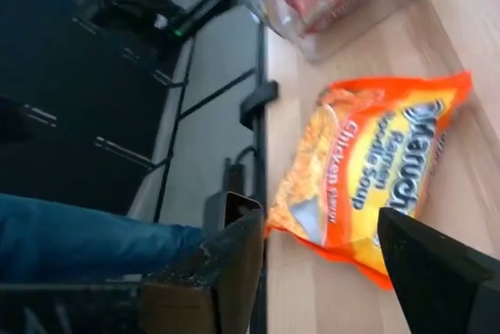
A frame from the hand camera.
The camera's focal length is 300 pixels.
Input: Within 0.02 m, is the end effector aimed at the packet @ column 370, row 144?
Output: no
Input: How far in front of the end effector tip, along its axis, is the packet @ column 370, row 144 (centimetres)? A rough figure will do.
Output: 9 cm
